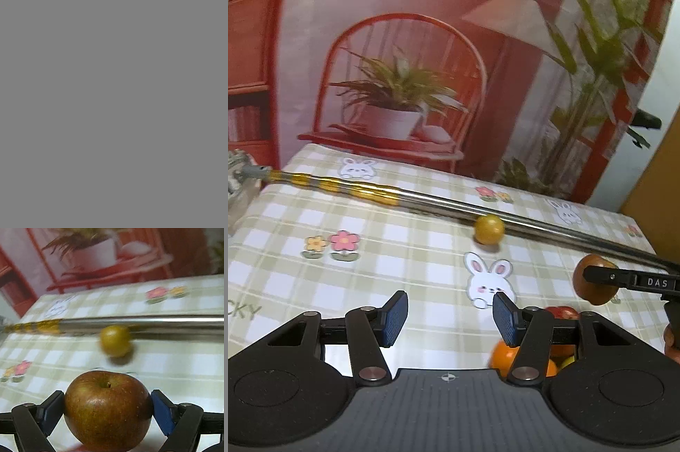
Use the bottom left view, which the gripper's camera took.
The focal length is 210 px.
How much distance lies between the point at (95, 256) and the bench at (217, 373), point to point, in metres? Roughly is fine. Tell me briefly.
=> Just about 0.52m.
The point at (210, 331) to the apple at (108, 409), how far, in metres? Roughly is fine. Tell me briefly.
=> My estimate is 0.20m.
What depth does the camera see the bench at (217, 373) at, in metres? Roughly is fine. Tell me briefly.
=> The camera is 0.23m from the bench at (217, 373).
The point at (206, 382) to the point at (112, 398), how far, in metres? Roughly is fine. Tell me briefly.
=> That's roughly 0.16m.
